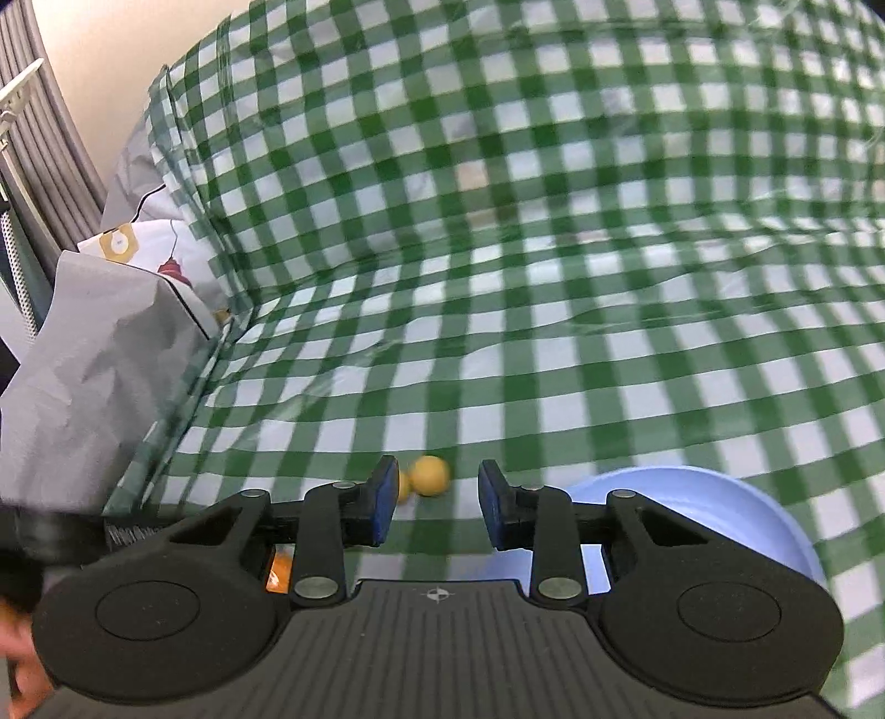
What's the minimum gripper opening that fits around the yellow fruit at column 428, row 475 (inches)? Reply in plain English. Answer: The span of the yellow fruit at column 428, row 475 from edge to edge is 1.1 in.
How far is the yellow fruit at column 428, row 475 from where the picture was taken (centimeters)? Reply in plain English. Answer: Measured from the camera, the yellow fruit at column 428, row 475 is 27.1 cm away.
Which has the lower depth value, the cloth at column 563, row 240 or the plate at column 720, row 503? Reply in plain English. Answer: Of the cloth at column 563, row 240 and the plate at column 720, row 503, the lower depth value goes to the plate.
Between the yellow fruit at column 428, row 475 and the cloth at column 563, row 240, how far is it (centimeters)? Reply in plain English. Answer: The straight-line distance between the cloth at column 563, row 240 and the yellow fruit at column 428, row 475 is 30.4 cm.
